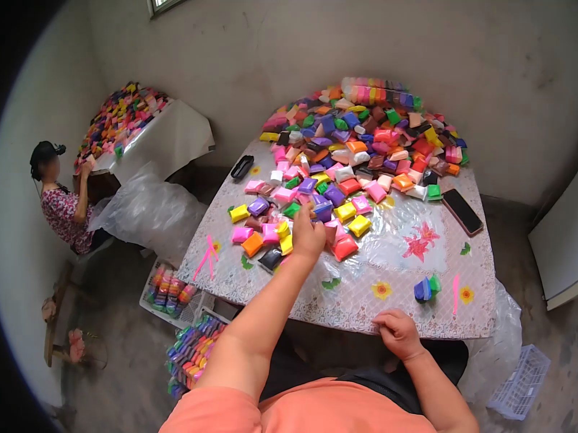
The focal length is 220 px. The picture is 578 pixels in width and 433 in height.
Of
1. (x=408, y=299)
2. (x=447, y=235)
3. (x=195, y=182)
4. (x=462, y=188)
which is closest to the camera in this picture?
(x=408, y=299)

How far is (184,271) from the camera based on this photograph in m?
0.63

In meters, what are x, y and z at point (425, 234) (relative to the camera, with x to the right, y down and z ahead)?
(0.377, 0.049, 0.536)

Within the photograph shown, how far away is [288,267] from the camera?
396mm

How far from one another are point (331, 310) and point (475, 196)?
0.63 meters

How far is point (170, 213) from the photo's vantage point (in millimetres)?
1131

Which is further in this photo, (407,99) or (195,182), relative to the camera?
(195,182)

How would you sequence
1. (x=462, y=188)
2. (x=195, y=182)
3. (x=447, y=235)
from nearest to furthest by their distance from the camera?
(x=447, y=235) < (x=462, y=188) < (x=195, y=182)

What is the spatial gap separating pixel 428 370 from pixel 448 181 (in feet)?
2.01

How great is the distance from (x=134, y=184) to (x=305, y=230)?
995 mm

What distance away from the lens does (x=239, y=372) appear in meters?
0.23

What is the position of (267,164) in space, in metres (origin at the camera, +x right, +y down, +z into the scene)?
(-0.083, -0.195, 0.826)

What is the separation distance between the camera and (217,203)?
0.76 m

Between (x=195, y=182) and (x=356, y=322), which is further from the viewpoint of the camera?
(x=195, y=182)

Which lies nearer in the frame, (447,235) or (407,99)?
(447,235)

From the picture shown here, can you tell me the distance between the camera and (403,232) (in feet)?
1.82

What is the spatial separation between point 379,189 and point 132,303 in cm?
193.2

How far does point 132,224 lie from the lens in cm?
98.2

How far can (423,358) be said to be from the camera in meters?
0.32

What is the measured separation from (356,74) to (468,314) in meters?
1.02

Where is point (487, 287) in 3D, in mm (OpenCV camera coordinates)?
(526, 196, 398)

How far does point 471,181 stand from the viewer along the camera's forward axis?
615 millimetres

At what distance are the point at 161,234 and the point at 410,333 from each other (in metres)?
1.19
